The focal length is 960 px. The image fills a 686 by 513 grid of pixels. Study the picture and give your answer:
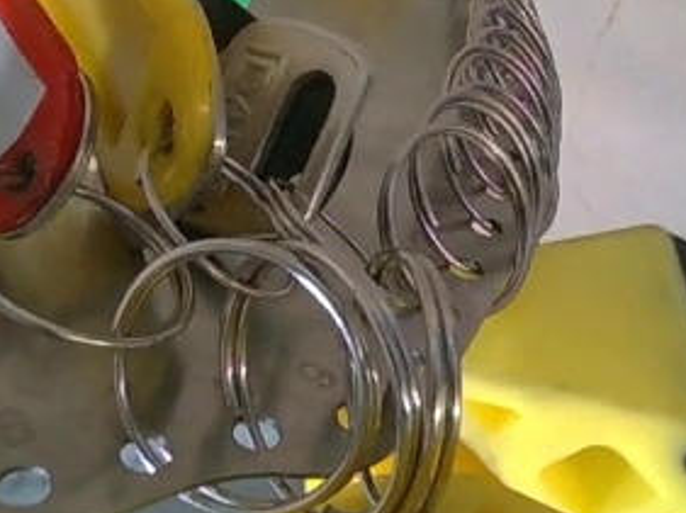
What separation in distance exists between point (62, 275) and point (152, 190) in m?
0.01

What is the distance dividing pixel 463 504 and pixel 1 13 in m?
0.07

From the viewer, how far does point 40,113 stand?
3.77 inches

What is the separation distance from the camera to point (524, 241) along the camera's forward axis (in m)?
0.11

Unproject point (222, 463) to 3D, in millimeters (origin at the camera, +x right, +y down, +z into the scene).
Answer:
(-11, 19, 91)

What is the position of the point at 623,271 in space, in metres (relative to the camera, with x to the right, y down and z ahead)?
(0.037, 0.002, 0.123)

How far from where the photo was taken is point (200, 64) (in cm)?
9.5

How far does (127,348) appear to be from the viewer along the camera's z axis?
9.2 centimetres

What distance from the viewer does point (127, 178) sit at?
9.9 cm

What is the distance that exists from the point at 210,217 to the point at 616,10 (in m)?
0.23

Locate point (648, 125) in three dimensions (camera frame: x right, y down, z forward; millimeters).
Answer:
(115, -49, 351)

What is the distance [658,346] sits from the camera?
0.11 meters

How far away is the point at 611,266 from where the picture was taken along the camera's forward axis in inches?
4.88

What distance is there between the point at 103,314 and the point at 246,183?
0.062ft

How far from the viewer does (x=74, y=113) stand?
3.72 inches

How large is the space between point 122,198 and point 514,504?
1.91 inches

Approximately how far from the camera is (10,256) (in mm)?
94
